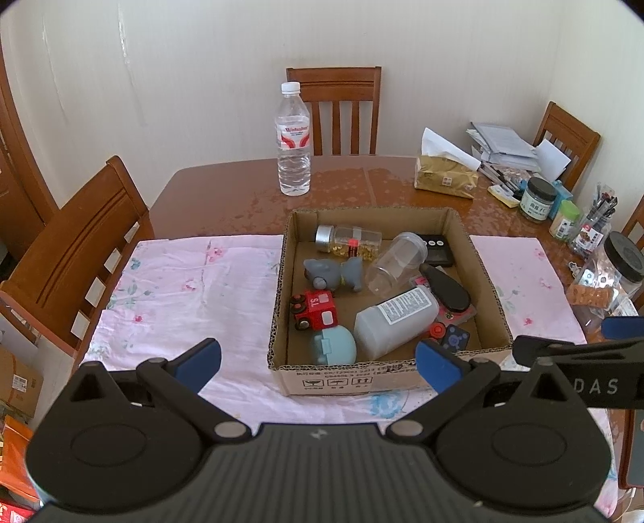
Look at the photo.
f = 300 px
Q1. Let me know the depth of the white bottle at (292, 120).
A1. 46.7 cm from the camera.

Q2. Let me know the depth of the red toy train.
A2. 32.2 cm from the camera.

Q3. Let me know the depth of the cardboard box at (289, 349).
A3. 33.8 cm from the camera.

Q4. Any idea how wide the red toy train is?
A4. Approximately 4.6 cm.

